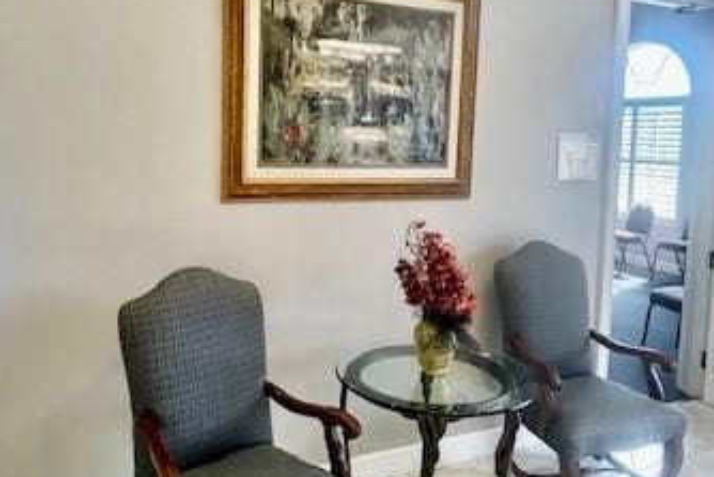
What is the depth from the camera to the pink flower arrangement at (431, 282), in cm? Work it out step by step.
Edge pixels: (416, 222), (455, 331)
Actual size across the line of sight: about 38.5 cm
Size in the image = sqrt((455 - 416)^2 + (331 - 222)^2) = 116 px
Focal length: about 650 px
Distance = focal length * actual size / size in the image = 650 * 38.5 / 116 = 215.7 cm
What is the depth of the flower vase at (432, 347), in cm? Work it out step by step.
Edge pixels: (430, 321), (430, 376)
Actual size across the line of sight: about 18.9 cm
Size in the image = 376 - 321 = 55 px
Distance = focal length * actual size / size in the image = 650 * 18.9 / 55 = 223.4 cm
